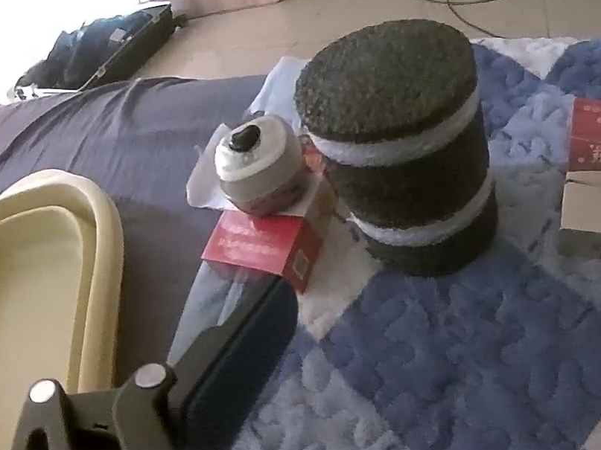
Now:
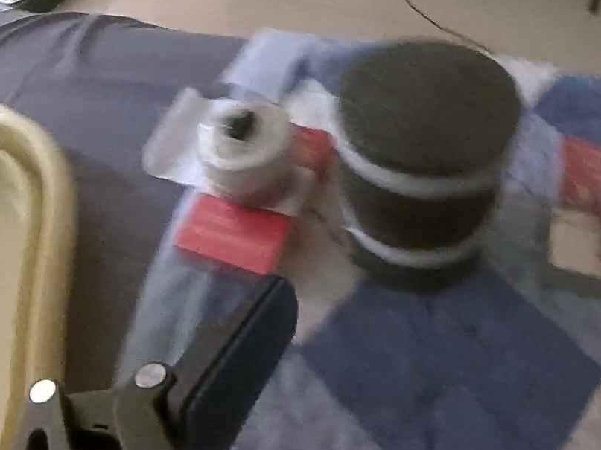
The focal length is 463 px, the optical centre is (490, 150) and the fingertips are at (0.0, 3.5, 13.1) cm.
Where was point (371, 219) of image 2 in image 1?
[356, 202]
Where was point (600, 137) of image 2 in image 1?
out of view
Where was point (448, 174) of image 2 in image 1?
[398, 137]
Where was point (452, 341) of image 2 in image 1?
[469, 323]
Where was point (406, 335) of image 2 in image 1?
[421, 320]
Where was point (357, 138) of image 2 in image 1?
[311, 121]
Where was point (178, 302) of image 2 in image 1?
[215, 311]
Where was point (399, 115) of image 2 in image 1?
[347, 90]
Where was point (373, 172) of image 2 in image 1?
[331, 150]
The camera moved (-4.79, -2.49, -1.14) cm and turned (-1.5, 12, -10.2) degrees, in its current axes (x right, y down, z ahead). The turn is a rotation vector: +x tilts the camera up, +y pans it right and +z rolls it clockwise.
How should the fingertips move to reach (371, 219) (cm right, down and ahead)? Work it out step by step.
Same point in image 1: (356, 202)
Lens distortion: small
Corrected for the turn = (356, 202) rotated by (1.5, -12, 10.2) degrees = (236, 158)
Parallax in x = 236 - 371 = -135 px
Pixels from centre = 236 - 490 = -254 px
Depth = (focal length × move right - pixels from centre × move ahead) / parallax = (463 × (-4.79) - (-254) × (-1.14)) / (-135) = (-2217.77 - 289.56) / (-135) = -2507.33 / (-135) = 18.6 cm
Right of the camera ≈ -4.9 cm
Down from the camera ≈ 2.9 cm
Offset = (right, down, depth) - fingertips = (-4.9, 2.9, 18.6) - (0.0, 3.5, 13.1) = (-4.9, -0.6, 5.5) cm
Between the fingers? no
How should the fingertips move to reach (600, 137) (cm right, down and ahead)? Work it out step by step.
Same point in image 1: out of view, so can't triangulate
Depth ≈ 32.5 cm
Right of the camera ≈ 7.9 cm
Down from the camera ≈ -1.0 cm
Offset = (right, down, depth) - fingertips = (7.9, -1.0, 32.5) - (0.0, 3.5, 13.1) = (7.9, -4.5, 19.4) cm
Between the fingers? no
